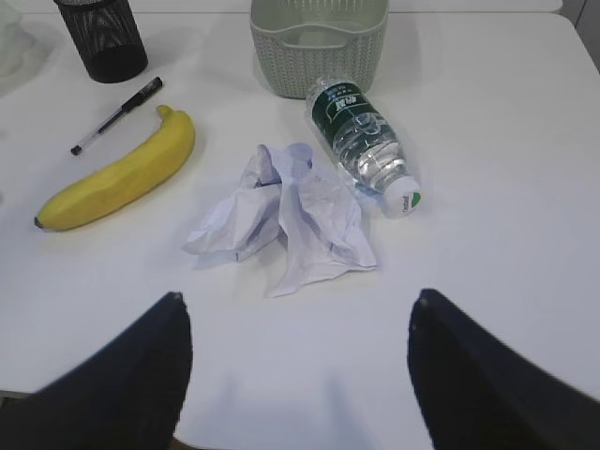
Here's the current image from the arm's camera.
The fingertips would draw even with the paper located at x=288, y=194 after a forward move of 24.2 cm.
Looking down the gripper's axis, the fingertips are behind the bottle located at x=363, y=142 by 31.3 cm.
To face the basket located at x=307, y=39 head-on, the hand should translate 1.8 cm to the right and 3.3 cm up.
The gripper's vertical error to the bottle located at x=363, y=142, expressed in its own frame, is 4.9 cm down.
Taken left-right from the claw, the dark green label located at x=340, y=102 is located 4.9 cm to the right.
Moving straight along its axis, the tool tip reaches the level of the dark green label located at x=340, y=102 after 35.5 cm.
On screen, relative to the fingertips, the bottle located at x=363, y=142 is higher.
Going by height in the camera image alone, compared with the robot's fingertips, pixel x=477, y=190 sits higher.
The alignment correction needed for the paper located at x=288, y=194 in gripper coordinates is 0.3 cm to the left and 7.0 cm down.
